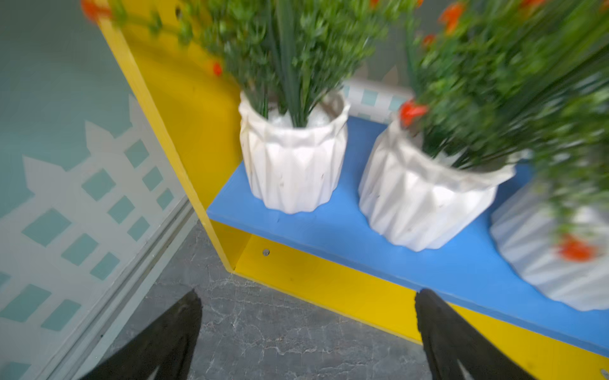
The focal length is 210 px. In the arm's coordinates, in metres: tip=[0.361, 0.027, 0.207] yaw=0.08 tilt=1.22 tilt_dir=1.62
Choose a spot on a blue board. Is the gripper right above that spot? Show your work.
Blue board: pixel (464, 269)
Spot straight below the gripper: (291, 359)
Offset right in the picture ≈ 0.134 m
Offset up in the picture ≈ 0.042 m
Picture right, in the arm's axes = (cos(yaw), sin(yaw)) = (cos(0.08), sin(0.08)) = (0.997, 0.080)
Picture up, in the arm's axes = (-sin(yaw), cos(yaw)) = (-0.080, 0.997)
Move = offset right × picture right + offset up × picture up = 0.134 × (0.997, 0.080) + 0.042 × (-0.080, 0.997) = (0.130, 0.053) m
Goal = tip + move = (0.361, 0.027) + (0.130, 0.053) = (0.491, 0.080) m
Distance to move = √(0.130² + 0.053²) = 0.140 m
Lined up (within 0.02 m)? 0.140 ≥ 0.02, so no
